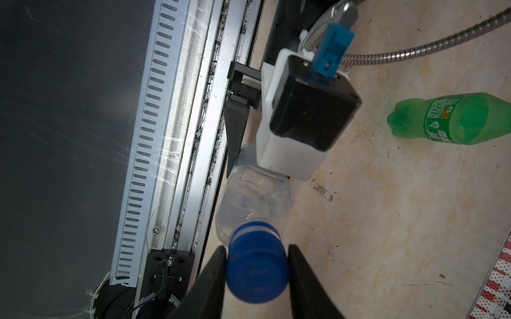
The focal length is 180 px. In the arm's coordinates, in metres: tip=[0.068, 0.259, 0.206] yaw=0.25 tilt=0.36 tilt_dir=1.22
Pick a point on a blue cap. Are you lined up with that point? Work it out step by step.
Blue cap: pixel (256, 271)
Going straight down, the gripper lands at: (258, 258)
Offset right in the image ≈ -0.003 m
Offset up in the image ≈ 0.002 m
Image right, in the arm's axes = (cos(yaw), sin(yaw)) = (cos(0.25), sin(0.25)) = (0.969, 0.247)
Image up, in the arm's axes = (-sin(yaw), cos(yaw)) = (-0.247, 0.969)
Move = offset right × image right + offset up × image up = -0.003 × (0.969, 0.247) + 0.002 × (-0.247, 0.969) = (-0.003, 0.001) m
Target = tip + move = (0.068, 0.259) + (-0.003, 0.001) = (0.065, 0.260) m
Length of the move = √((-0.003)² + 0.001²) = 0.003 m
Lined up (within 0.02 m)? 0.003 < 0.02, so yes
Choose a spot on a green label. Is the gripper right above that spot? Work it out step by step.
Green label: pixel (439, 121)
Going straight down, the gripper lands at: (258, 258)
Offset right in the image ≈ 0.271 m
Offset up in the image ≈ 0.070 m
Image right, in the arm's axes = (cos(yaw), sin(yaw)) = (cos(0.25), sin(0.25)) = (0.969, 0.247)
Image up, in the arm's axes = (-sin(yaw), cos(yaw)) = (-0.247, 0.969)
Move = offset right × image right + offset up × image up = 0.271 × (0.969, 0.247) + 0.070 × (-0.247, 0.969) = (0.245, 0.135) m
Target = tip + move = (0.068, 0.259) + (0.245, 0.135) = (0.313, 0.394) m
Length of the move = √(0.245² + 0.135²) = 0.280 m
Lined up (within 0.02 m)? 0.280 ≥ 0.02, so no
